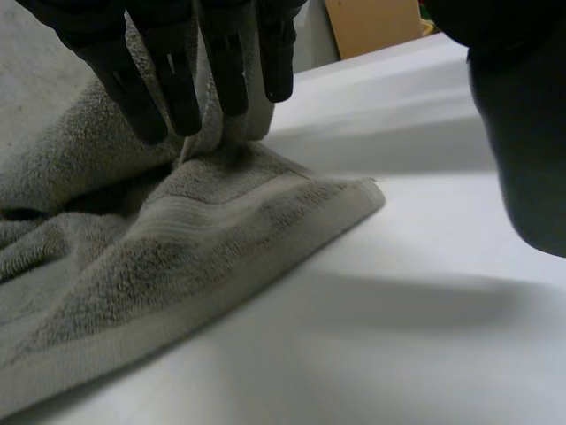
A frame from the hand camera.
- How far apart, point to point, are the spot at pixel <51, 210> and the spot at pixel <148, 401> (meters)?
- 0.211 meters
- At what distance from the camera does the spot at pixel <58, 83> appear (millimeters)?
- 579 millimeters
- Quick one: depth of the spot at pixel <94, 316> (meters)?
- 0.155 meters
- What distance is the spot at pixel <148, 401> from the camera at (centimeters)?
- 13.2 centimeters
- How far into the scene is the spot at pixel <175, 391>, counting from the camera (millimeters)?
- 132 millimeters
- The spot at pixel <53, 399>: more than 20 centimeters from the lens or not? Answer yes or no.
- no
